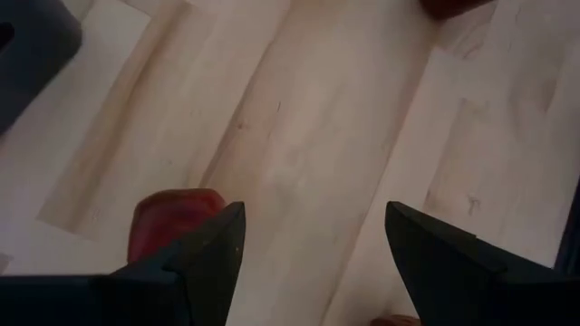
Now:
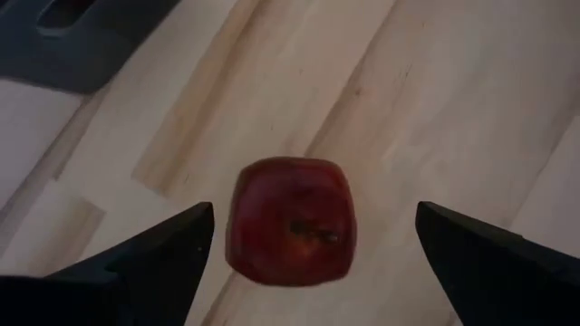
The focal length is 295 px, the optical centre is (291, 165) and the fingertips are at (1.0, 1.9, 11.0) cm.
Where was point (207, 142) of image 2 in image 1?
[111, 180]
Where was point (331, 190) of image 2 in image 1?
[207, 214]
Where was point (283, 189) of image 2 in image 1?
[168, 219]
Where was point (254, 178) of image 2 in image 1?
[144, 212]
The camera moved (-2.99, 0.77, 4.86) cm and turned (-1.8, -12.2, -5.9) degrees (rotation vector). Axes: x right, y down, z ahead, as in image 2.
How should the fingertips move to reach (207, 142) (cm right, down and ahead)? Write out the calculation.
Same point in image 1: (111, 180)
Lens distortion: small, but the parallax is too slight for a reliable depth
Estimated depth ≈ 19.6 cm
Right of the camera = (x - centre x) · depth / focal length = (207 - 291) · 19.6 / 295 = -5.6 cm
Down from the camera = (y - centre y) · depth / focal length = (142 - 165) · 19.6 / 295 = -1.5 cm
From the fingertips = (right, down, depth) - fingertips = (-5.6, -1.5, 19.6) - (1.0, 1.9, 11.0) = (-6.6, -3.4, 8.6) cm
Is that point where the fingertips would close? no
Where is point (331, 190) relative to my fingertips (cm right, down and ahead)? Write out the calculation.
Same point in image 1: (207, 214)
Lens distortion: small
Corrected for the turn = (207, 214) rotated by (1.8, 12.2, 5.9) degrees = (268, 197)
Parallax in x = 268 - 331 = -63 px
Pixels from centre = 268 - 291 = -23 px
Depth = (focal length · move right - pixels from centre · move ahead) / parallax = (295 · (-2.99) - (-23) · 4.86) / (-63) = (-882.05 - (-111.78)) / (-63) = -770.27 / (-63) = 12.2 cm
Right of the camera = (x - centre x) · depth / focal length = (331 - 291) · 12.2 / 295 = 1.7 cm
Down from the camera = (y - centre y) · depth / focal length = (190 - 165) · 12.2 / 295 = 1.0 cm
From the fingertips = (right, down, depth) - fingertips = (1.7, 1.0, 12.2) - (1.0, 1.9, 11.0) = (0.7, -0.9, 1.2) cm
Is that point where the fingertips would close? maybe
